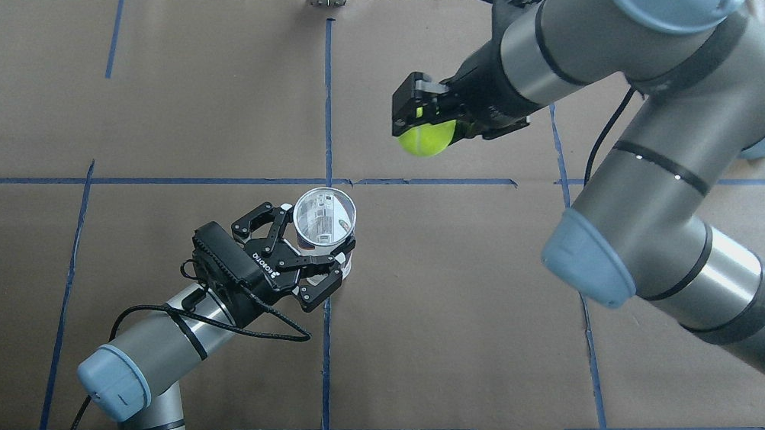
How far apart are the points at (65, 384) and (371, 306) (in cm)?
46.1
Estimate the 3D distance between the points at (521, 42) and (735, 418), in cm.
68.8
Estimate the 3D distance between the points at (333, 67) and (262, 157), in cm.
22.5
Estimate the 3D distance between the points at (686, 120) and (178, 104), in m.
0.795
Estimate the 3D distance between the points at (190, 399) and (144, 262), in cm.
23.1
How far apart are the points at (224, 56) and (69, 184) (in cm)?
35.6
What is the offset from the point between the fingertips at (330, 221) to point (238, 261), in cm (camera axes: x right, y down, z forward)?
-8.8, 4.5, -14.6
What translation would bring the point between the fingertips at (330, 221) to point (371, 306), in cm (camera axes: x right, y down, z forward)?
6.0, 12.4, 15.1
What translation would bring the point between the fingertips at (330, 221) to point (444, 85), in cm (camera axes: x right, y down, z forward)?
11.2, -12.4, -16.0
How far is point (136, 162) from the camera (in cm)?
90.3
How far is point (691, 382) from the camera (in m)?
0.789
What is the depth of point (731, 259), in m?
0.393
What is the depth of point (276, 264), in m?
0.621
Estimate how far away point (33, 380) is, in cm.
77.8
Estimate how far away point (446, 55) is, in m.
0.990
